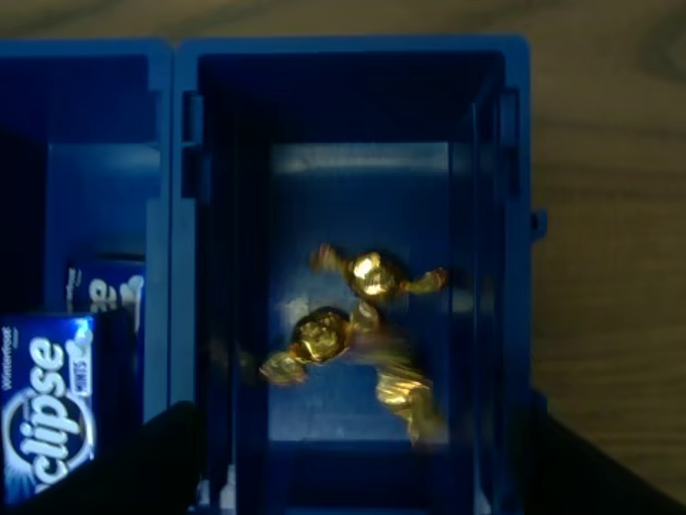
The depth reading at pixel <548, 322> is 20.7 cm.
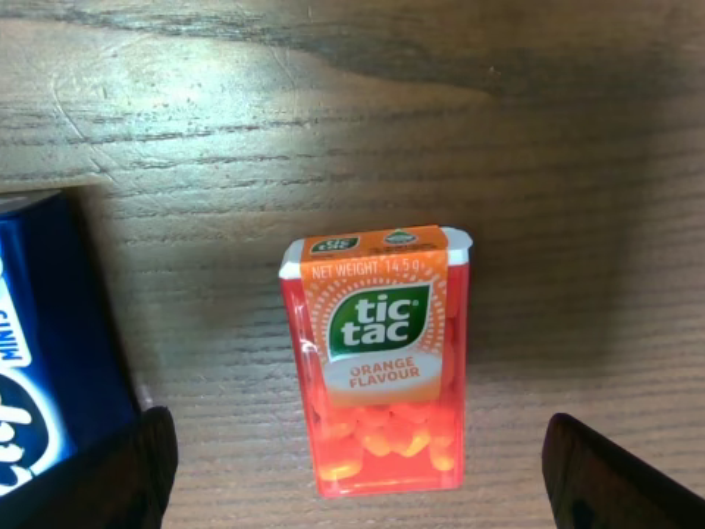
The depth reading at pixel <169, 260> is 10.8 cm.
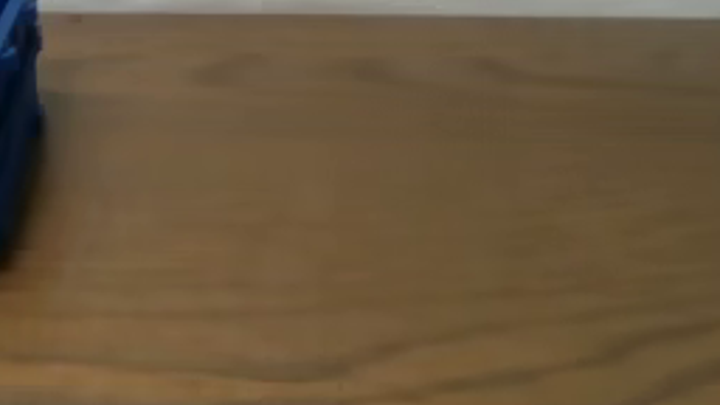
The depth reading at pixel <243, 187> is 43.5 cm.
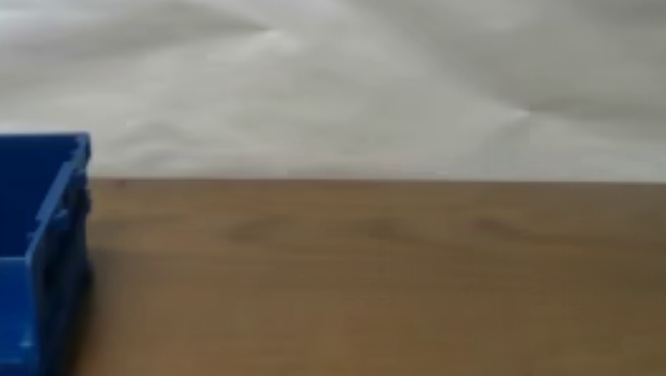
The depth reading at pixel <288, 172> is 60.6 cm.
